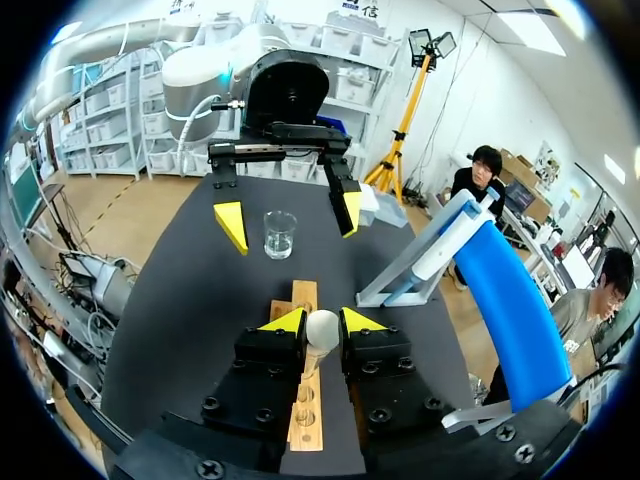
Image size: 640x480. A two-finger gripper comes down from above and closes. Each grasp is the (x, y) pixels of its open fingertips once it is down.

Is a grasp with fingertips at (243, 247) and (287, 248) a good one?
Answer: No

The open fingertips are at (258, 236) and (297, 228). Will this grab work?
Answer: Yes

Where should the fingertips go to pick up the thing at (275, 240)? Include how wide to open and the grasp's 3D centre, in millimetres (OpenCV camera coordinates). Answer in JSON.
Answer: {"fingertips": [[258, 231], [299, 234]], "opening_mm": 84, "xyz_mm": [-90, -3, 420]}

